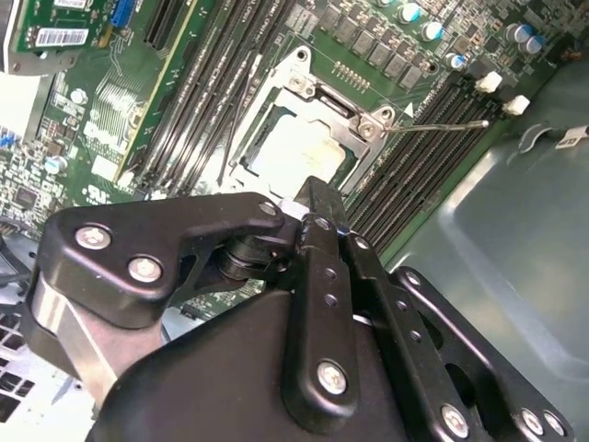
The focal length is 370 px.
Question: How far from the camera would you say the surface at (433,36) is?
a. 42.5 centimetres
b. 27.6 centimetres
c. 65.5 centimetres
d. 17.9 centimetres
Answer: d. 17.9 centimetres

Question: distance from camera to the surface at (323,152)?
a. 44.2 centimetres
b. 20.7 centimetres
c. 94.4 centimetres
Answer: b. 20.7 centimetres

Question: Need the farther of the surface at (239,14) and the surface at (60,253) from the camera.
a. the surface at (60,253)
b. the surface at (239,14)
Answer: b. the surface at (239,14)

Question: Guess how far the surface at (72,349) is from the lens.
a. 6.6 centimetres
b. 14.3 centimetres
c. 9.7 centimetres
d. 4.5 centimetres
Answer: a. 6.6 centimetres

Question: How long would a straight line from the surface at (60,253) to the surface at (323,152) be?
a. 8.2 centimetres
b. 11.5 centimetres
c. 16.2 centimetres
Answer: c. 16.2 centimetres

